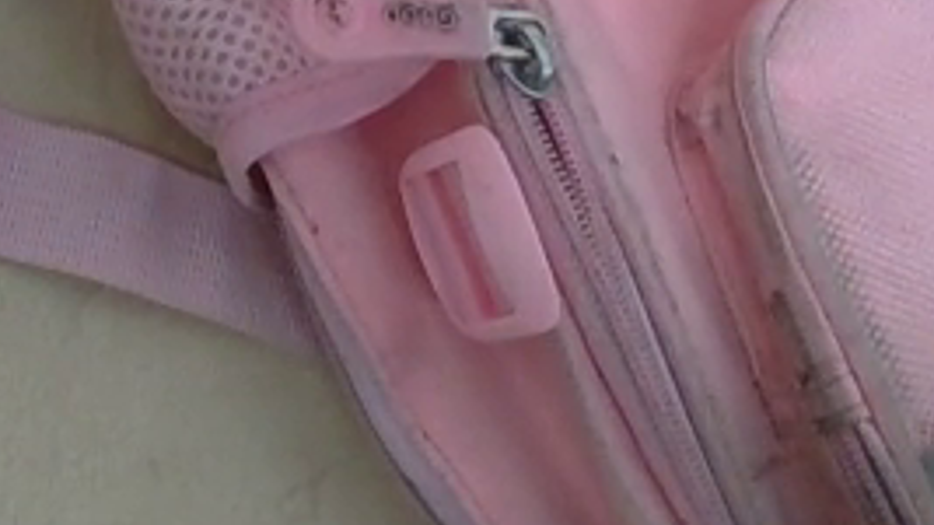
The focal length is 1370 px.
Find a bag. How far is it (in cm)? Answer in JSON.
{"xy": [809, 68], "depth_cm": 23.7}
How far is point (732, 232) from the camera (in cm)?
23.3
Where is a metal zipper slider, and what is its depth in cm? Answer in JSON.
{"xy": [351, 19], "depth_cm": 20.3}
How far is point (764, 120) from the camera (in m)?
0.228
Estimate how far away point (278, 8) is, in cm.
22.1
